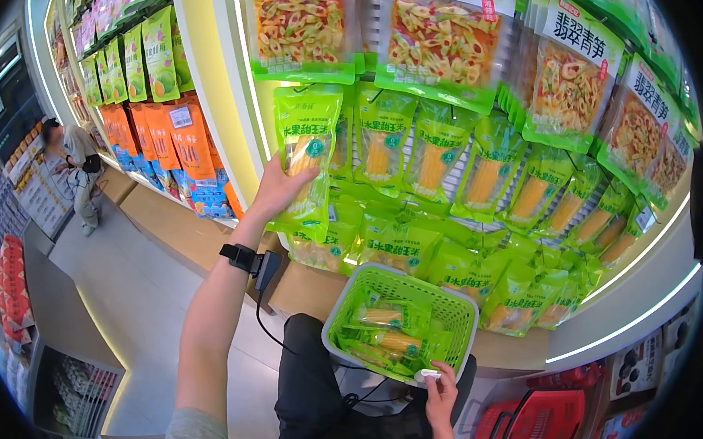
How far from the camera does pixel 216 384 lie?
0.821ft

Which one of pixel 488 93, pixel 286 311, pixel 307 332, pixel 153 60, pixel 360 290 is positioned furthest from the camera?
pixel 286 311

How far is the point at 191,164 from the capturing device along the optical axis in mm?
597

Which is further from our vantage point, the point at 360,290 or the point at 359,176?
the point at 360,290

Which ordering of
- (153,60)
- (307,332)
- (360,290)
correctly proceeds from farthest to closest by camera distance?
(360,290)
(307,332)
(153,60)

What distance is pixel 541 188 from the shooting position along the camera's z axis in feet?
1.391

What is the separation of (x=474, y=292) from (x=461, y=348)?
17.4 cm

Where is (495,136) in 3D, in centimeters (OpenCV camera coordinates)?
(28.8, -15.7, 40.8)

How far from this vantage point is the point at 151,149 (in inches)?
25.90

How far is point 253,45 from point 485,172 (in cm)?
51.1

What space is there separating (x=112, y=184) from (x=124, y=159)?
511 millimetres

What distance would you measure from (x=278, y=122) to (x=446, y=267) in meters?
0.537

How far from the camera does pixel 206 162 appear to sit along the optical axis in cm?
59.9

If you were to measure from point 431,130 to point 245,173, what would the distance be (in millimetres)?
467

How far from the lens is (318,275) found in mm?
905

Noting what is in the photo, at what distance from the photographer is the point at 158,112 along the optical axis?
520 mm

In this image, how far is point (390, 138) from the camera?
1.576 feet

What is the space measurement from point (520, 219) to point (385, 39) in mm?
498

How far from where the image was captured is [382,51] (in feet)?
1.004

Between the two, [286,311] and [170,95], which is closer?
[170,95]

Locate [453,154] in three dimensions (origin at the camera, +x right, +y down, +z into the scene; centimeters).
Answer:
(20.8, -12.8, 45.8)

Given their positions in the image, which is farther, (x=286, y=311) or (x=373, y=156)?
(x=286, y=311)

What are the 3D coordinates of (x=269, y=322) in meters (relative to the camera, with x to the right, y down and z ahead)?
(-0.389, 0.506, 1.075)
